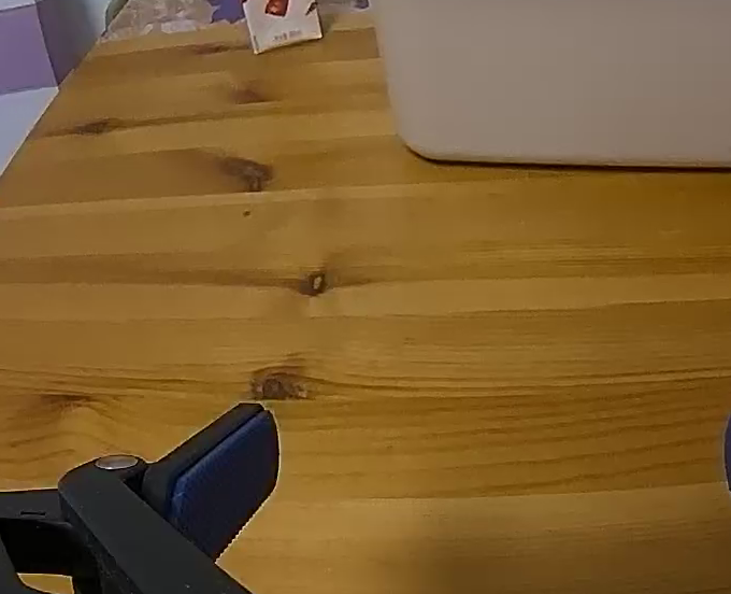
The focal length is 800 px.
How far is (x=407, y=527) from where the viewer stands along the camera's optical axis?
29.7 centimetres

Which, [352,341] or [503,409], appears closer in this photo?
[503,409]

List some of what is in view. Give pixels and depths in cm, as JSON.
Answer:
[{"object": "wooden table", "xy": [506, 295], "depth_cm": 37.2}]

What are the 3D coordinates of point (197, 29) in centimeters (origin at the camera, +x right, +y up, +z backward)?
(-14.4, 21.6, -62.8)

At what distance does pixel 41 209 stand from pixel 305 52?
0.223 m

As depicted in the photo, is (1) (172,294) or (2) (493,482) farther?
(1) (172,294)

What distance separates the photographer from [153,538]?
0.086 metres

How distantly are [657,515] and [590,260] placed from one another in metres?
0.141

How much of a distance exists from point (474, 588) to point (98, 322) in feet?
0.773

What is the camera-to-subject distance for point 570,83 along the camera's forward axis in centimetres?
37.5

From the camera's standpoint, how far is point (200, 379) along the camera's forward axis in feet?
1.198

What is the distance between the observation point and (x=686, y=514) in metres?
0.277

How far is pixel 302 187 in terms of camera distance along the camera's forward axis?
17.90 inches

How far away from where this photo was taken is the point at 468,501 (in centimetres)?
30.0

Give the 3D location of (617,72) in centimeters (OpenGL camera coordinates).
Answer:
(12.1, 10.9, -36.4)

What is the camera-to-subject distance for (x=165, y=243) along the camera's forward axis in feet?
1.440

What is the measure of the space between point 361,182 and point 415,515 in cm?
21.1

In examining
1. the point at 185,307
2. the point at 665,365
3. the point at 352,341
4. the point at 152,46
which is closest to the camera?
the point at 665,365
